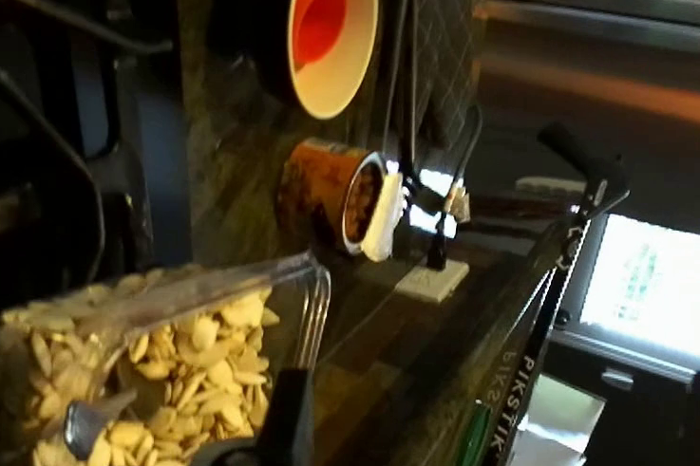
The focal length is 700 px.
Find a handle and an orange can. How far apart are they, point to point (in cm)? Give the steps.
Handle: at (619, 28), depth ~ 173.2 cm
Orange can: at (332, 171), depth ~ 53.4 cm
Difference across the image ~ 89.5 cm
Depth difference = 173.2 - 53.4 = 119.8 cm
Straight-line distance = sqrt(difference across the image**2 + depth difference**2) = sqrt(89.5**2 + 119.8**2) = 149.5 cm
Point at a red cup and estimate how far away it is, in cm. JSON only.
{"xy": [319, 7], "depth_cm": 44.0}
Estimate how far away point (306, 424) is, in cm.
14.5
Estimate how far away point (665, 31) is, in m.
1.690
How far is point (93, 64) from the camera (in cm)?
32.5
